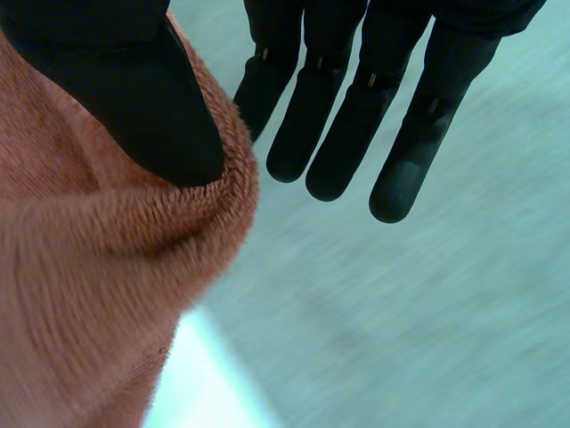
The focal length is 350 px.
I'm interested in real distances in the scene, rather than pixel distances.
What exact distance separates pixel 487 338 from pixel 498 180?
0.21 meters

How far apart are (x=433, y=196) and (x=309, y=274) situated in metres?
0.20

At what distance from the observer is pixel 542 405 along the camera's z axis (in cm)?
43.7

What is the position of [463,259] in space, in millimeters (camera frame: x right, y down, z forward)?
(241, 64, 464)

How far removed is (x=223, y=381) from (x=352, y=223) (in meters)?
0.28

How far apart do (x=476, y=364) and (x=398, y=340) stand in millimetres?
101

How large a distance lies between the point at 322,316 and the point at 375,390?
0.12 meters

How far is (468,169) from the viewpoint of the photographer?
1.507 feet

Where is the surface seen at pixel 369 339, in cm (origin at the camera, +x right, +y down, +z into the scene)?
(12.3, 18.0, 49.1)

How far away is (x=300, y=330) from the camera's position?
0.51m

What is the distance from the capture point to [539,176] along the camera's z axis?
0.44m

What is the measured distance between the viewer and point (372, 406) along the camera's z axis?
0.48 meters

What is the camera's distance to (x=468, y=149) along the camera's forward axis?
18.07 inches

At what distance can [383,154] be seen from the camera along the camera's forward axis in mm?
485

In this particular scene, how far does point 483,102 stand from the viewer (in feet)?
1.48

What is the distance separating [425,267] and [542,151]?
206 mm

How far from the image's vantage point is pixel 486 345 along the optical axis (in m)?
0.46

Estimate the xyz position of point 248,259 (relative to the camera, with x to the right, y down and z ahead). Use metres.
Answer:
(-0.050, 0.073, 0.526)
